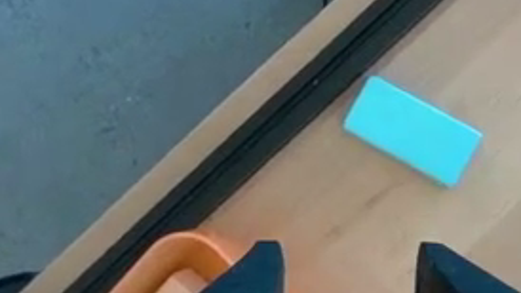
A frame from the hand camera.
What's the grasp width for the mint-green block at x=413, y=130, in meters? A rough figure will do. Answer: Roughly 0.03 metres.
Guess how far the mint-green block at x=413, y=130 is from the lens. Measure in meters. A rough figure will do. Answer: Roughly 0.30 metres.
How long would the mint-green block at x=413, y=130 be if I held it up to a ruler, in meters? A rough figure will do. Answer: Roughly 0.06 metres.
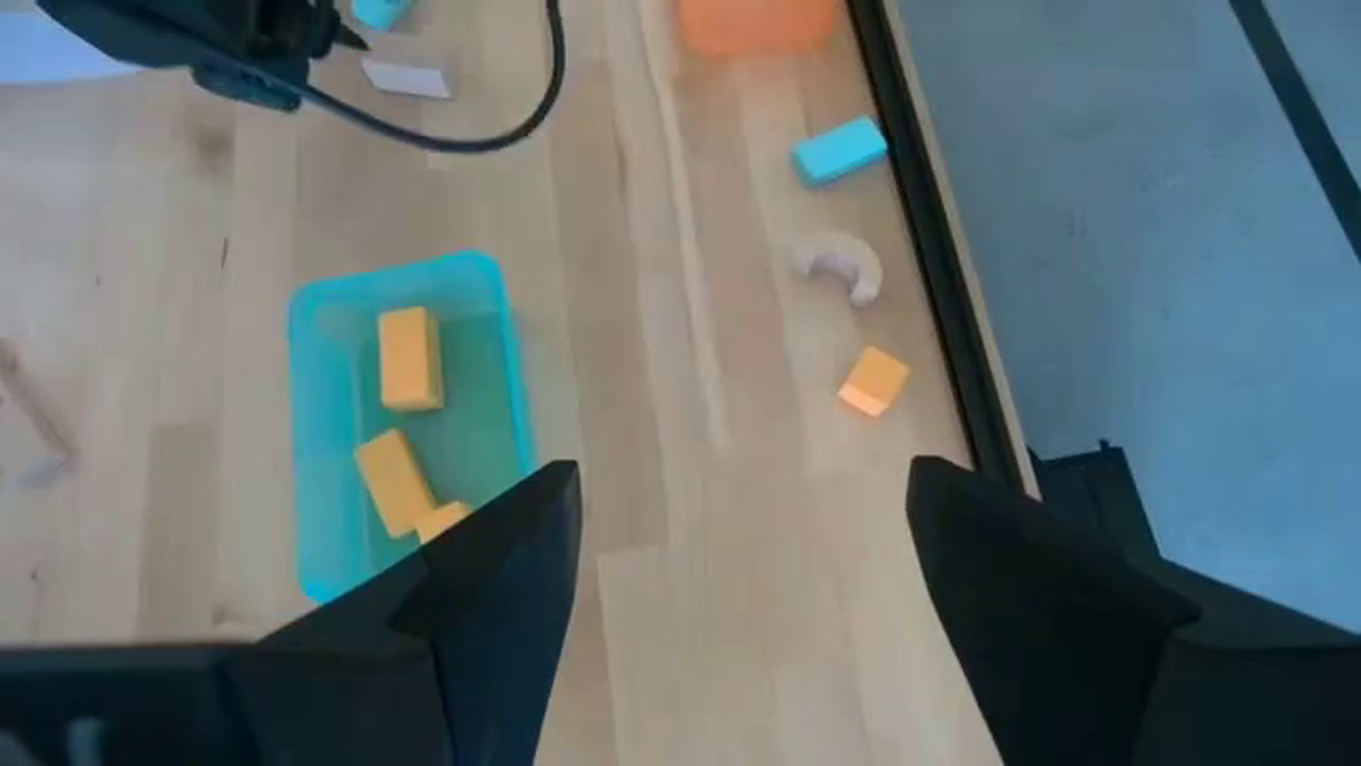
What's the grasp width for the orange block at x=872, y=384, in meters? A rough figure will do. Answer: Roughly 0.03 metres.
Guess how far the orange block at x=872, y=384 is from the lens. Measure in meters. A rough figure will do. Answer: Roughly 0.42 metres.
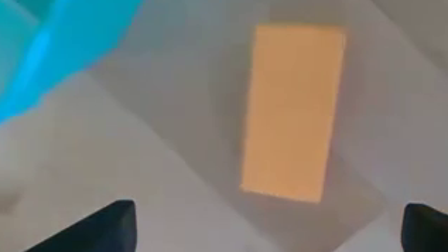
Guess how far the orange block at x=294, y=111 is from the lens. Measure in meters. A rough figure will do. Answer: Roughly 0.16 metres.
